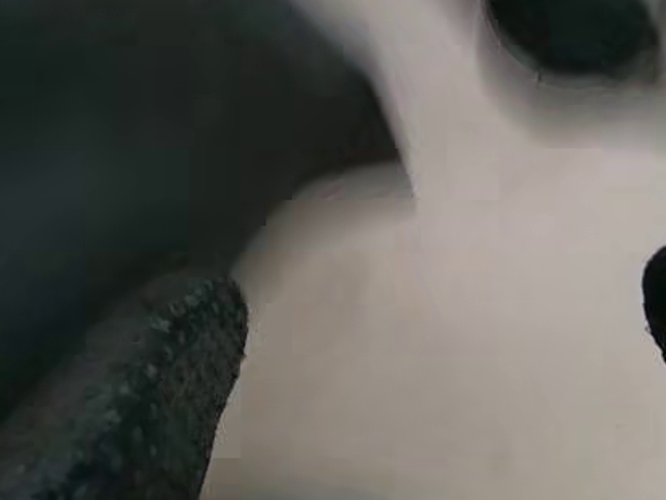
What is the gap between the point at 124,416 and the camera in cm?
6.7

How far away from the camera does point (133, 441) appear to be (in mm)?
68

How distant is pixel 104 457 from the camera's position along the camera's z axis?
0.063 metres

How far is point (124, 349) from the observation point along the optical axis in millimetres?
74

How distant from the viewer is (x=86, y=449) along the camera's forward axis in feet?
0.201

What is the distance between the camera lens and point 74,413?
6.6 cm

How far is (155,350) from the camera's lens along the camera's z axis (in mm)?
76

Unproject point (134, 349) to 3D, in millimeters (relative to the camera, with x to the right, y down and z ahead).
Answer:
(-22, 11, 75)

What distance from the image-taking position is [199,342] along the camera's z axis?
0.282 ft

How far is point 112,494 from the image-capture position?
0.065 metres
